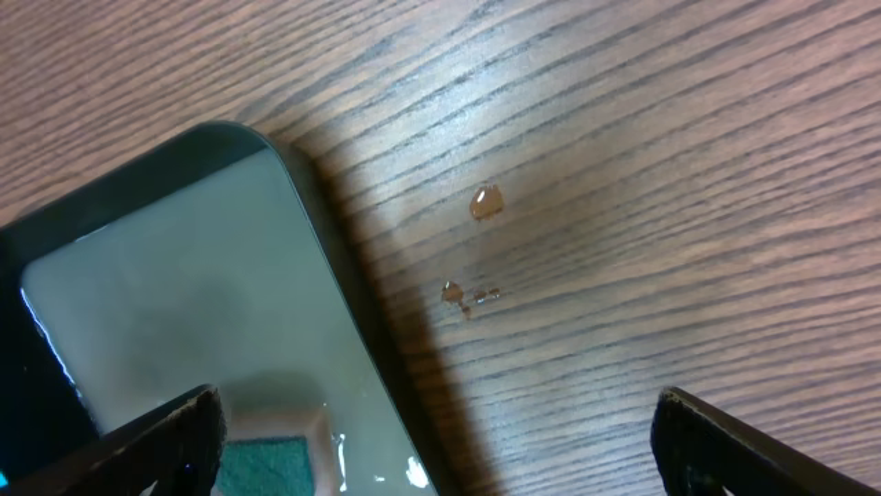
- left-right and up-down from the gripper's centerline to the green sponge at column 264, row 463 (inches; count right and up as positive): -2.9, -3.7
- the green sponge at column 264, row 463 forward offset from fingertips along the approach axis (inches): 2.5
